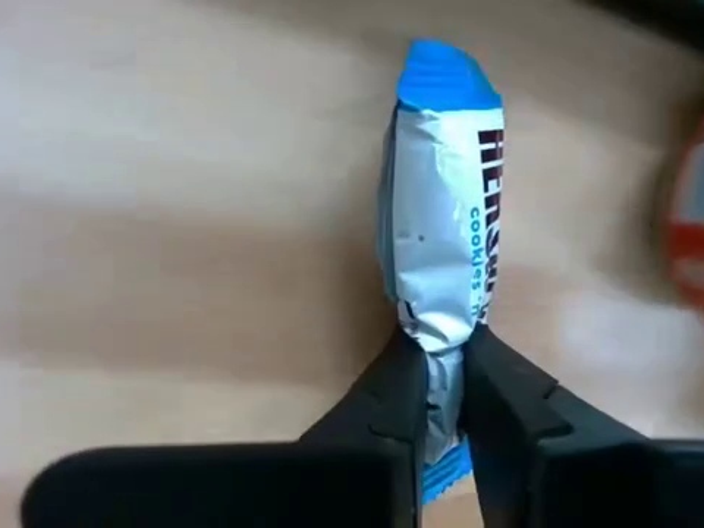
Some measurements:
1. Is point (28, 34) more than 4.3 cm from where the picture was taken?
Yes
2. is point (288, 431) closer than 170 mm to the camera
Yes
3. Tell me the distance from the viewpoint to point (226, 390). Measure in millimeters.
About 105 mm
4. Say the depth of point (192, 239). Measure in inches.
About 3.8 in
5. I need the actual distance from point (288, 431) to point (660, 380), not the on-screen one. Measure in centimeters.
About 10.3 cm
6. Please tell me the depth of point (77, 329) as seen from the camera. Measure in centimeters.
About 9.7 cm
